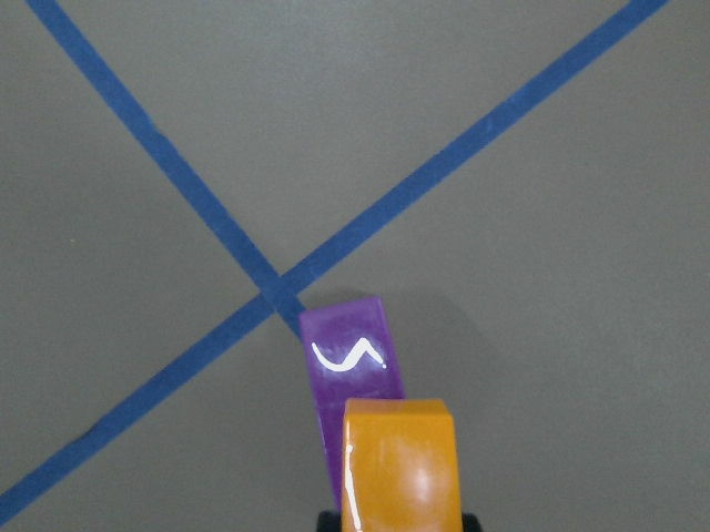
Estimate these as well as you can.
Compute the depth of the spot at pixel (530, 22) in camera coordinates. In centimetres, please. It's roughly 21.1 centimetres from the lens.
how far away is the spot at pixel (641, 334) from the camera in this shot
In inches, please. Approximately 8.2 inches.
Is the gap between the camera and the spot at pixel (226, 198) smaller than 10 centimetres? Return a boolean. false
